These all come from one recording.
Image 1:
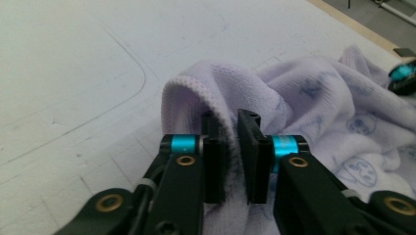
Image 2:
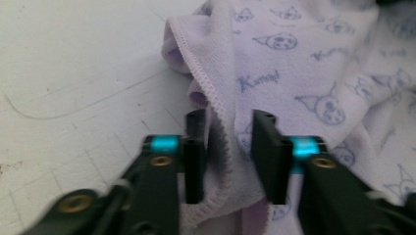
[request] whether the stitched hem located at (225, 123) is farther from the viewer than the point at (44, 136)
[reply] No.
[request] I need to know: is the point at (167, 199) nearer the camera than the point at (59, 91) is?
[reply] Yes.
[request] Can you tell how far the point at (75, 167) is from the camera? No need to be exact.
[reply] Approximately 12 cm.
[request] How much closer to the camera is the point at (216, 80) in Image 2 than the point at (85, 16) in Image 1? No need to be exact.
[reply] 11 cm.
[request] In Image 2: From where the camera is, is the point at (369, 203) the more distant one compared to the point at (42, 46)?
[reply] No.
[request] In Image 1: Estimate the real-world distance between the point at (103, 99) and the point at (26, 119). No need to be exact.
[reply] Approximately 5 cm.
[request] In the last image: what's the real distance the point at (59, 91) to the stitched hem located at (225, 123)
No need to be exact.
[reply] Approximately 13 cm.
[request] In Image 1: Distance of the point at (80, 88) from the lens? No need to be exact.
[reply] Approximately 16 cm.
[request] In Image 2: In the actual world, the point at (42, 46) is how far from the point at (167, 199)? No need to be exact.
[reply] Approximately 19 cm.
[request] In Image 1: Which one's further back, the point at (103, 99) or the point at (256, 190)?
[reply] The point at (103, 99).
